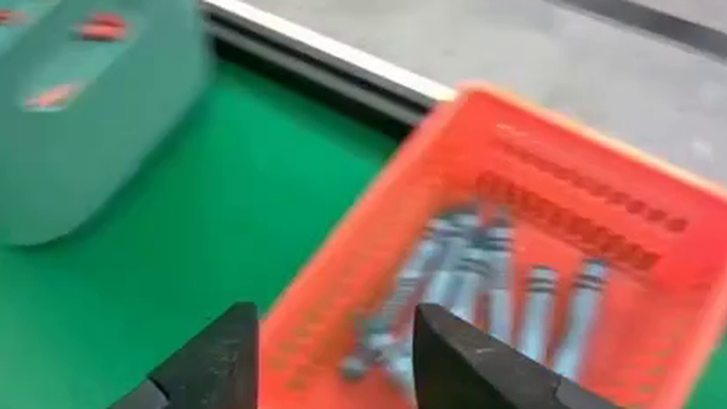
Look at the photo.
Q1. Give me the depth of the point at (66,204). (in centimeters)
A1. 25.2cm

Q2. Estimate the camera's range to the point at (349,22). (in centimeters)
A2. 152.2cm

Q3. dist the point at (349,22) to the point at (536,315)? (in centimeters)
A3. 138.7cm

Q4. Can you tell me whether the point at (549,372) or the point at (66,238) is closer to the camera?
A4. the point at (549,372)

